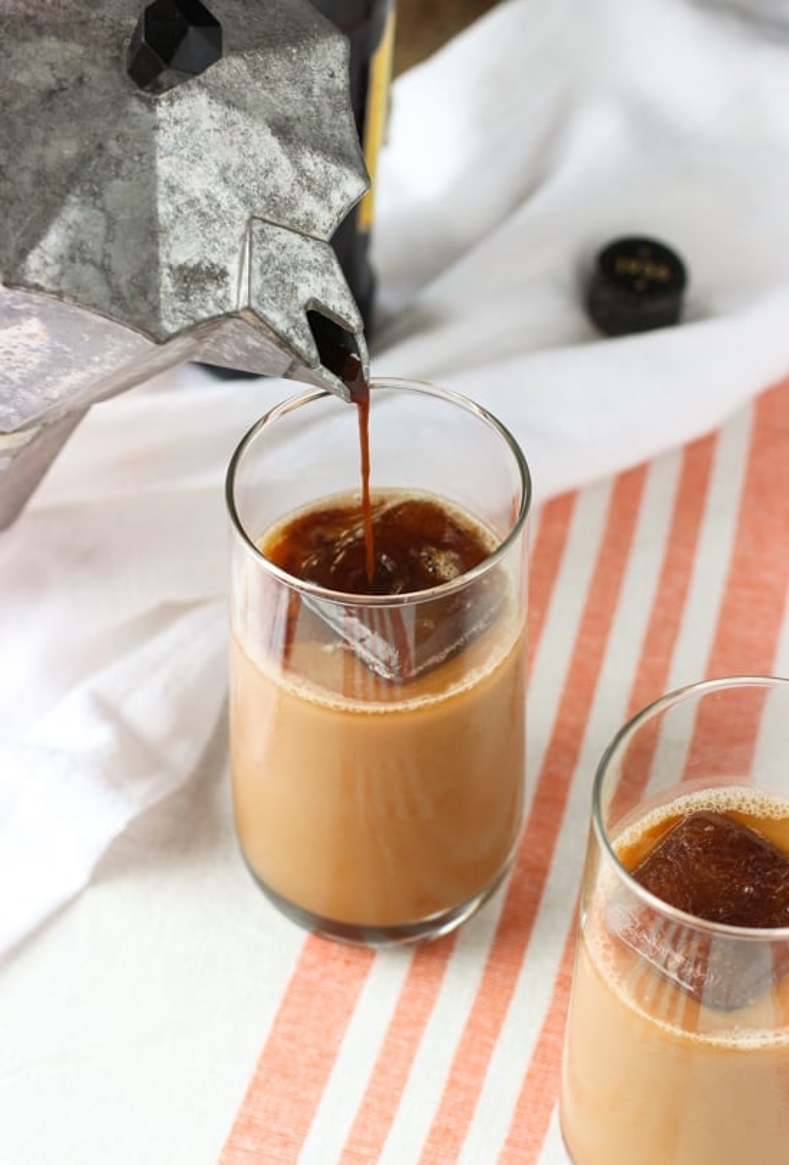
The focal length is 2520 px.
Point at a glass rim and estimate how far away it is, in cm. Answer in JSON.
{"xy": [383, 597], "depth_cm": 54.1}
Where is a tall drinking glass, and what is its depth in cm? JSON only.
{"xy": [378, 660], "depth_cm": 55.9}
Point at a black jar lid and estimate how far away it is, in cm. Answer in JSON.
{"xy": [636, 286], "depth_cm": 76.4}
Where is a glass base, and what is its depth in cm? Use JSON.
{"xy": [373, 931], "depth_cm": 61.4}
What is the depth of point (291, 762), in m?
0.580
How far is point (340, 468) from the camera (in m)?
0.622
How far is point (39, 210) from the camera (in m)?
0.497
